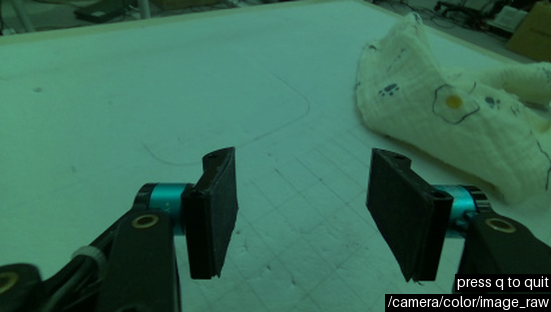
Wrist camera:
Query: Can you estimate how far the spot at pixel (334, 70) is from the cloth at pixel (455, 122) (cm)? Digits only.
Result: 14.6
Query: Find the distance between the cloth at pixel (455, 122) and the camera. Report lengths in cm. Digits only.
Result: 19.3
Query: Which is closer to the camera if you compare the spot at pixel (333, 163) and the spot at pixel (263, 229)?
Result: spot at pixel (263, 229)
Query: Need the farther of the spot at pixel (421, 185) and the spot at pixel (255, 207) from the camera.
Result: spot at pixel (255, 207)
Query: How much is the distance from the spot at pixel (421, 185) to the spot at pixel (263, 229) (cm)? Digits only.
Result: 9.9
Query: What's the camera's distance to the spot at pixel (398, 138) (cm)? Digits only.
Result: 22.6
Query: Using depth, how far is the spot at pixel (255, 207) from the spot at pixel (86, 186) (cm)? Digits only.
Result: 9.8
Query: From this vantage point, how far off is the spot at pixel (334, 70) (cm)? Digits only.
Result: 30.7
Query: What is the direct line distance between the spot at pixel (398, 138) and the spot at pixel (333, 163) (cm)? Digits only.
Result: 6.5
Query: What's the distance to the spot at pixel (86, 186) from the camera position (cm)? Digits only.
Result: 16.1
